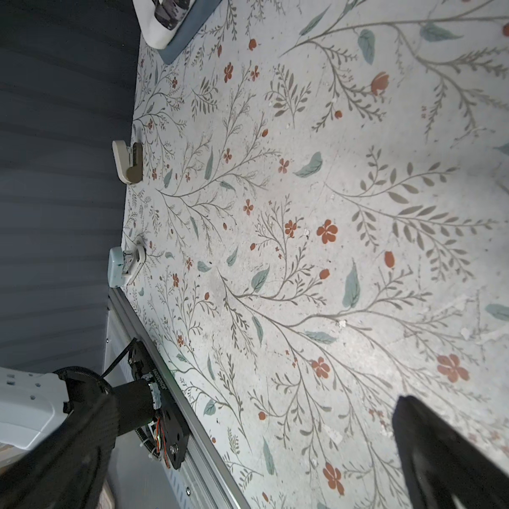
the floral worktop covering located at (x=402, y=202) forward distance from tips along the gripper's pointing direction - 3.9 inches
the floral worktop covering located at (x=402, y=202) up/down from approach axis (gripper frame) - 1.3 inches up
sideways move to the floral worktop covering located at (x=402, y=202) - 3.5 inches to the right
